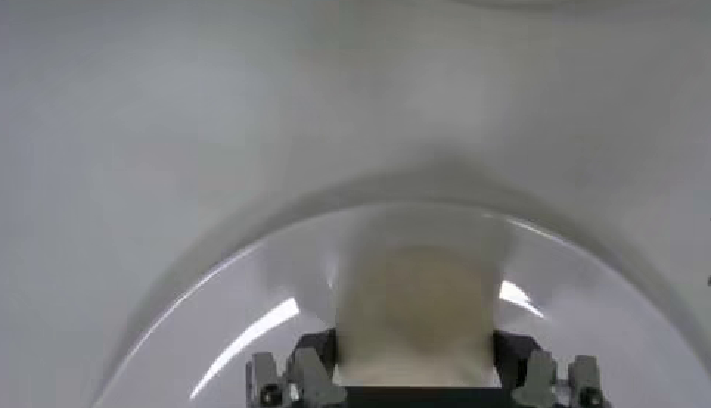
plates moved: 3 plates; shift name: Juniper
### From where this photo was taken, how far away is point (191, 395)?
231 millimetres

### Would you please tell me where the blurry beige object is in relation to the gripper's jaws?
Between the two jaws

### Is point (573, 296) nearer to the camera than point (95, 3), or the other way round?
point (573, 296)

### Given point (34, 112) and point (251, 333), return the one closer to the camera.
point (251, 333)

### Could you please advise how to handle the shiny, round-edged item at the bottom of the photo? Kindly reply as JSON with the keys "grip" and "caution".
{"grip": "hold it gently by the rim and keep it level", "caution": "the glossy surface may be slippery, so avoid squeezing hard or knocking it"}

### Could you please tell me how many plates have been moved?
3 plates

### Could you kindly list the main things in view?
Gripper jaws, a blurry beige object, a glossy white round dish, a pale surface

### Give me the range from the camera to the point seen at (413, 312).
233 millimetres

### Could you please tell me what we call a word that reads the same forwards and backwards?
A palindrome

